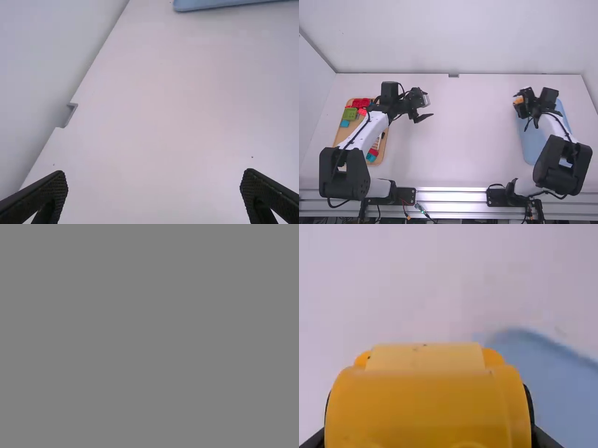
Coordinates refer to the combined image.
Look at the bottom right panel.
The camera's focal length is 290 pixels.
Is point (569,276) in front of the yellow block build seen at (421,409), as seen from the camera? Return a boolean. False
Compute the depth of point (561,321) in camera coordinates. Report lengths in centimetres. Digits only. 27
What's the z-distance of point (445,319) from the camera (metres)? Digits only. 0.25
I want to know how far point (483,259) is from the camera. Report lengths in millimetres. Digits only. 272
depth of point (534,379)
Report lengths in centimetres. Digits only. 25
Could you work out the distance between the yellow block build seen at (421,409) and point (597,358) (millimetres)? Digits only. 248
